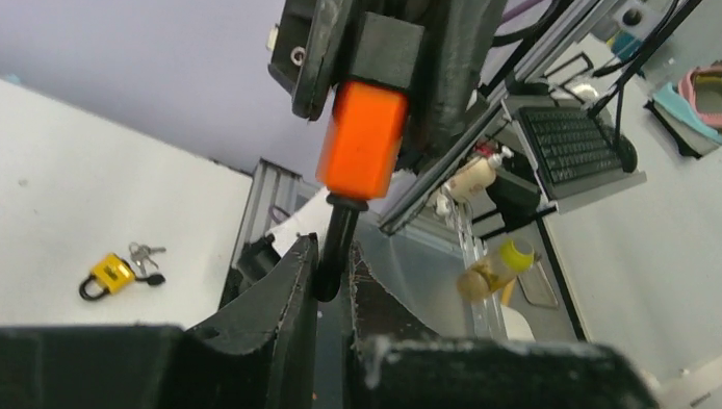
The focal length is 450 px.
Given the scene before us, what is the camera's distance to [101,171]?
0.701 meters

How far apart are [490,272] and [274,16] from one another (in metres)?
0.645

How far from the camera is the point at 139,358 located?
0.032 m

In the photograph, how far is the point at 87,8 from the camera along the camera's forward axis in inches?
26.63

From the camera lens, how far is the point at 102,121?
2.494 ft

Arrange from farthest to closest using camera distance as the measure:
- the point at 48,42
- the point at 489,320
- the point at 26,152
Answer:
the point at 489,320
the point at 48,42
the point at 26,152

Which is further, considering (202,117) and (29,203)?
(202,117)

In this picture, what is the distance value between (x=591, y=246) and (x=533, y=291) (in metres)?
0.432

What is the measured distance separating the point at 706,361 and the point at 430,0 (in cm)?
99.4

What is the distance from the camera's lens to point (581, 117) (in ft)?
2.582

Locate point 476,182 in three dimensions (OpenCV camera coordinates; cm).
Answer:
(30.0, -5.7, 117.6)

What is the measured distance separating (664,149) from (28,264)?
2.760m

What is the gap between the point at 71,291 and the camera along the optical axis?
1.876 feet

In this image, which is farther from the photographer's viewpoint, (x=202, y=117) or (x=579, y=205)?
(x=202, y=117)

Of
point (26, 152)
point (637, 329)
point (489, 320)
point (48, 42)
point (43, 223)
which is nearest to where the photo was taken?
point (43, 223)

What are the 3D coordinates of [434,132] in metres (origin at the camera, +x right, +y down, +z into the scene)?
(0.017, -0.016, 0.102)

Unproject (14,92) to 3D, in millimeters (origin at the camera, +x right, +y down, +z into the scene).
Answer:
(-566, -183, 705)

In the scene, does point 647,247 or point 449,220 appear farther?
point 647,247

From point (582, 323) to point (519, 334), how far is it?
1591 millimetres

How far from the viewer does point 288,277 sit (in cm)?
10.5

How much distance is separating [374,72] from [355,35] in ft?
0.037

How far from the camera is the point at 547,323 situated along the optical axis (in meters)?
2.419

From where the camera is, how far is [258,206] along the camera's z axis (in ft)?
2.701
